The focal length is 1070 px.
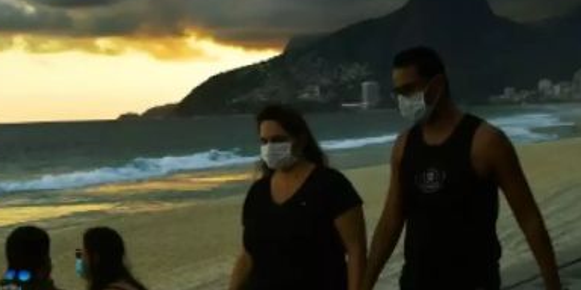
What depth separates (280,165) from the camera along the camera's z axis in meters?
4.04

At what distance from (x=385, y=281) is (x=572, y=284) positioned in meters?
3.27

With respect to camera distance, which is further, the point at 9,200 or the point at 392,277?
the point at 9,200

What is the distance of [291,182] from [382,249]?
0.42m

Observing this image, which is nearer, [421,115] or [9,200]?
[421,115]

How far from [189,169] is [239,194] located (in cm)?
1678

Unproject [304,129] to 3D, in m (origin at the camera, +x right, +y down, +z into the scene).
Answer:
(0.05, -0.06, 4.07)

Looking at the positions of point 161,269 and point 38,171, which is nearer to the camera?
point 161,269

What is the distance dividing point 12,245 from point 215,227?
1784 centimetres

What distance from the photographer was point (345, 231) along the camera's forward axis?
3.93 m

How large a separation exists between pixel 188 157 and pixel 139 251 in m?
41.2

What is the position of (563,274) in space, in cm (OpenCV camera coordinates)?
(243, 115, 972)

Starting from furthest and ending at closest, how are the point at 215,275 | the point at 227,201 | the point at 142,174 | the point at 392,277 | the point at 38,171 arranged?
the point at 38,171 → the point at 142,174 → the point at 227,201 → the point at 215,275 → the point at 392,277

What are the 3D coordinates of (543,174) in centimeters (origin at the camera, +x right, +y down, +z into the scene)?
(819, 94, 3512)

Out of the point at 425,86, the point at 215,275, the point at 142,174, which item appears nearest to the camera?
the point at 425,86

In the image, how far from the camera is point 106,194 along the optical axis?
3519 cm

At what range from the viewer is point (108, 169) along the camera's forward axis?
51.4 metres

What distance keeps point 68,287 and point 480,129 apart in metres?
11.7

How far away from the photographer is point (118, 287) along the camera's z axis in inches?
166

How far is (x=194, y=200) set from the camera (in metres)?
30.3

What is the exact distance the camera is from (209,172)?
45197mm

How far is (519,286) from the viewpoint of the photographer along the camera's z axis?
888 centimetres

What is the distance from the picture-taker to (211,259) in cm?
1676
